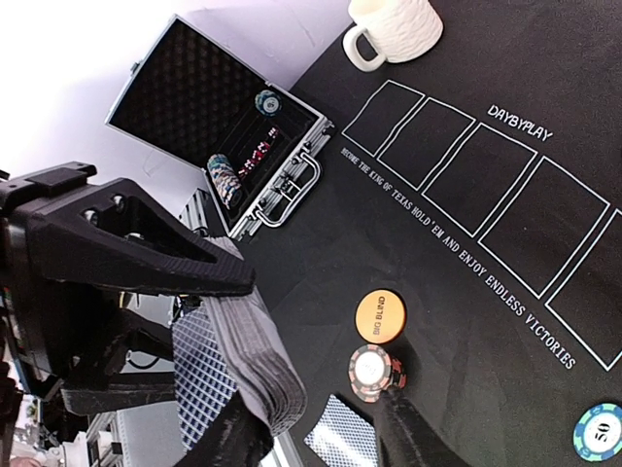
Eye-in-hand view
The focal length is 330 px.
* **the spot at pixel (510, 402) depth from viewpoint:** 18.7 cm
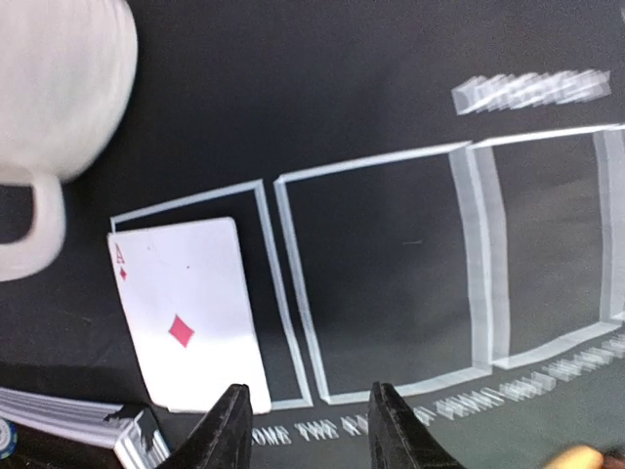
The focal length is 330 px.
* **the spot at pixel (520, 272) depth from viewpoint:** 11.5 cm
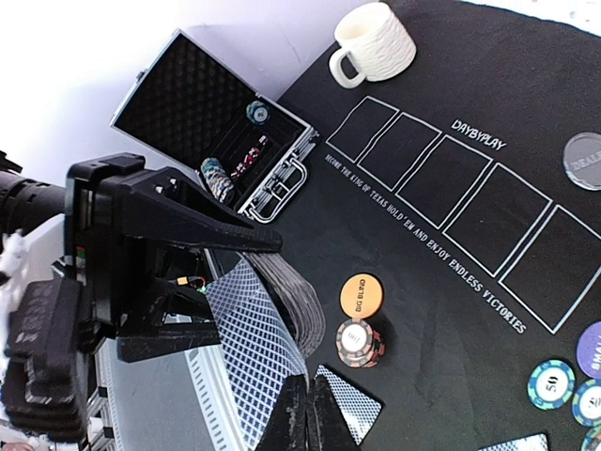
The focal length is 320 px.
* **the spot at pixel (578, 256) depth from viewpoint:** 20.4 cm
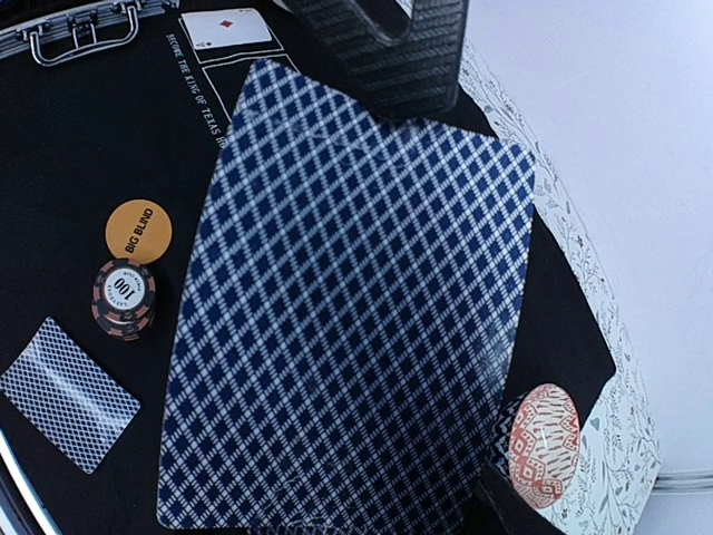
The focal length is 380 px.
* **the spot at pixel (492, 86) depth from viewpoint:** 53.7 cm
